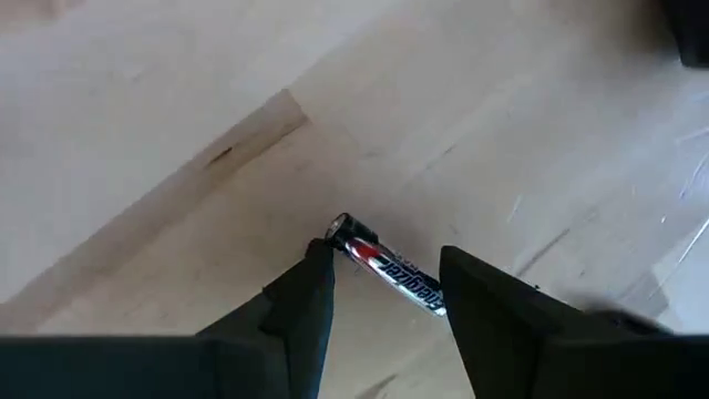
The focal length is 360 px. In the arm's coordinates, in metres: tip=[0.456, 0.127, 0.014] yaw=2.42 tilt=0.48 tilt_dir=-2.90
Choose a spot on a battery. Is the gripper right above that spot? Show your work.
Battery: at (388, 266)
Where the gripper would land: (390, 264)
Gap right in the picture ≈ -0.005 m
Gap up in the picture ≈ 0.001 m
Picture right, in the arm's axes = (cos(yaw), sin(yaw)) = (cos(2.42), sin(2.42)) = (-0.751, 0.661)
Picture up, in the arm's axes = (-sin(yaw), cos(yaw)) = (-0.661, -0.751)
Move = gap right × picture right + gap up × picture up = -0.005 × (-0.751, 0.661) + 0.001 × (-0.661, -0.751) = (0.003, -0.004) m
New position = tip + move = (0.456, 0.127) + (0.003, -0.004) = (0.459, 0.123) m
Length of the move = √(0.003² + (-0.004)²) = 0.005 m
Lined up (within 0.02 m)? 0.005 < 0.02, so yes
